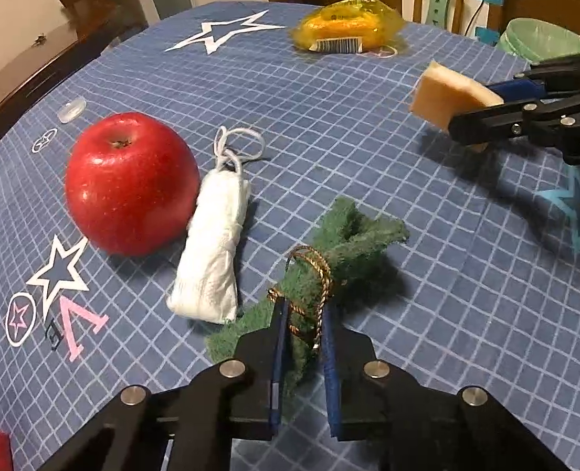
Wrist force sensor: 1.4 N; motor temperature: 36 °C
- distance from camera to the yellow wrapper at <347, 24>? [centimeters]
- 25.0 cm
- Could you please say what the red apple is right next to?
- The red apple is next to a white rolled-up item with a string loop.
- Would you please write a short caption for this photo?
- Robot grippers over a cluttered table
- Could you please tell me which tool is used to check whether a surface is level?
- A spirit level
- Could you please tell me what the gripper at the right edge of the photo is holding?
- A pale orange block
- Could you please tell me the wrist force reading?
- 1.4 N
